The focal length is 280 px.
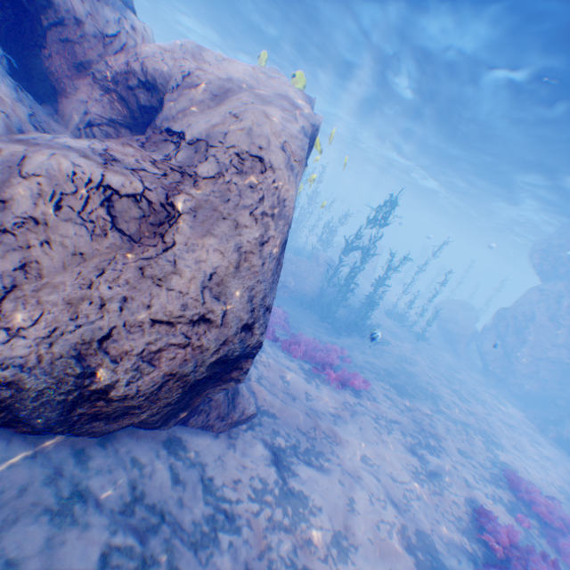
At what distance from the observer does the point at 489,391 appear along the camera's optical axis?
1919 centimetres

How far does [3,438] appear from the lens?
291 cm

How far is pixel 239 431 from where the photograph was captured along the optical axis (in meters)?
6.02

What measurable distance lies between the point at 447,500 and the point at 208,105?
11.0 metres

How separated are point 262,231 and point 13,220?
8.83ft

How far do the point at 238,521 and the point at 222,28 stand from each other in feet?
99.8

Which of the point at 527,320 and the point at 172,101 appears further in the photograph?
the point at 527,320

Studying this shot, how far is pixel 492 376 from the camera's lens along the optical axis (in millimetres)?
21422

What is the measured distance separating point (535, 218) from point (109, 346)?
3222 cm

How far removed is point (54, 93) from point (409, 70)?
625 inches

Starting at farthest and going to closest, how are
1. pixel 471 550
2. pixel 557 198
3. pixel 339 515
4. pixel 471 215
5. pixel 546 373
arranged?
pixel 471 215 → pixel 546 373 → pixel 557 198 → pixel 471 550 → pixel 339 515

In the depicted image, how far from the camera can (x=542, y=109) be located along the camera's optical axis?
39.2 feet

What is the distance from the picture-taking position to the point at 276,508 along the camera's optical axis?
205 inches

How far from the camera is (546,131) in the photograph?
13086 mm

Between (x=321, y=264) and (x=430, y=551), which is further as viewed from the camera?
(x=321, y=264)

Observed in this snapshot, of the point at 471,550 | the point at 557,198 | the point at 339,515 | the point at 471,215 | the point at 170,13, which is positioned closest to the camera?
the point at 339,515

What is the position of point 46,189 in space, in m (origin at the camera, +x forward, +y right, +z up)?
(3.12, -2.61, 1.05)

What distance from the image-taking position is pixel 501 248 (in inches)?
1775

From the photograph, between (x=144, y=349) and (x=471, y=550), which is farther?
(x=471, y=550)

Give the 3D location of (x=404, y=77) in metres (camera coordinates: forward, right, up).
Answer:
(15.18, 6.38, 11.08)

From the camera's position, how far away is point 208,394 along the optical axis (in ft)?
14.3

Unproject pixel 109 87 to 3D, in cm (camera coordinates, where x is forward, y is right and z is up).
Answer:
(504, -311, 349)

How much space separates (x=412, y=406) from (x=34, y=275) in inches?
508
